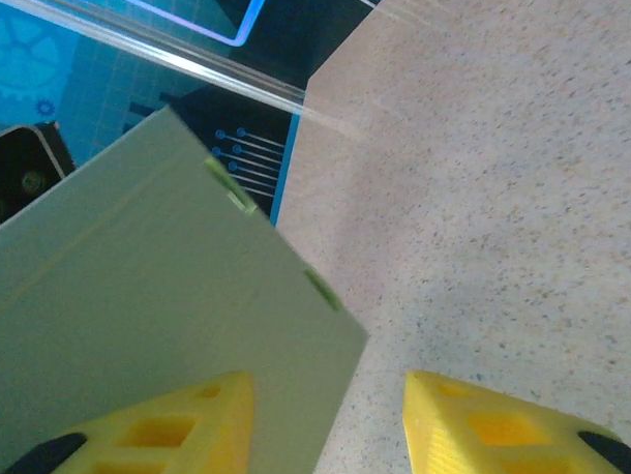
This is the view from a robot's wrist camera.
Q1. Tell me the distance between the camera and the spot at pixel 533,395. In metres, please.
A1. ~0.218 meters

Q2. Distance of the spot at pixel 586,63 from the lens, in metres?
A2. ~0.238 meters

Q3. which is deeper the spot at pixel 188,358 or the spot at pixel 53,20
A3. the spot at pixel 53,20

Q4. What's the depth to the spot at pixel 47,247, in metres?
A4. ~0.082 meters

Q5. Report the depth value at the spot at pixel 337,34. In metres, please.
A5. ~0.648 meters

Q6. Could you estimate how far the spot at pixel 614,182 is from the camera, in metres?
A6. ~0.206 meters

